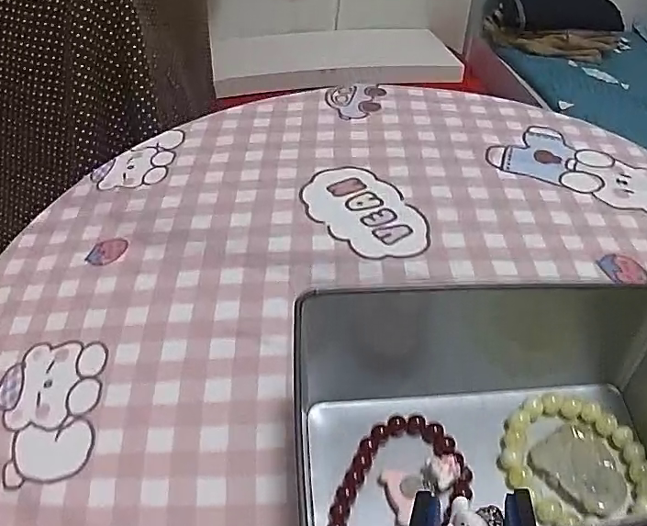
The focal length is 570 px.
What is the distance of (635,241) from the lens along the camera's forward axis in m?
0.320

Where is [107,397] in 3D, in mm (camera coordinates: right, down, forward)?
(-103, 56, 248)

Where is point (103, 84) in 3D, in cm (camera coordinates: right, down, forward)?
(-33.0, -26.3, 75.7)

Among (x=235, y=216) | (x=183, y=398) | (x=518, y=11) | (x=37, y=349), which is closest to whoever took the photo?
(x=183, y=398)

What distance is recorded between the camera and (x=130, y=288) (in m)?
0.300

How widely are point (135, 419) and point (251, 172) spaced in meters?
0.193

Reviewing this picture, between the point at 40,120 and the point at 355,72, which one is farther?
the point at 355,72

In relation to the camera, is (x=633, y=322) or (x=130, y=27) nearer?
(x=633, y=322)

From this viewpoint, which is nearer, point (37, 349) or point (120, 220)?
point (37, 349)

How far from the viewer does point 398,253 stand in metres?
0.311

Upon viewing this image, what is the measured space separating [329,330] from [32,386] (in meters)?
0.162

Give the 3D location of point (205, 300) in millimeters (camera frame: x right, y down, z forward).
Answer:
(-62, 17, 290)

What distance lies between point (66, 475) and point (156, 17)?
2.694ft

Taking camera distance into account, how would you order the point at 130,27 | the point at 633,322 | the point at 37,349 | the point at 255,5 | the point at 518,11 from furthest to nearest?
the point at 255,5, the point at 518,11, the point at 130,27, the point at 37,349, the point at 633,322

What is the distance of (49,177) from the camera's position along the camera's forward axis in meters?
0.828

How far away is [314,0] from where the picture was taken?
148.3 cm

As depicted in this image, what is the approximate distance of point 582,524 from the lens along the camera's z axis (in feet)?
0.601

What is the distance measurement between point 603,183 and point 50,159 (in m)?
0.775

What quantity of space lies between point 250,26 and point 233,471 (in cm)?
149.7

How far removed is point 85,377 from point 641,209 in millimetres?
357

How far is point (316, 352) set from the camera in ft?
0.689

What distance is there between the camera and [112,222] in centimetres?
34.6

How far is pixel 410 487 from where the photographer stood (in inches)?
7.95
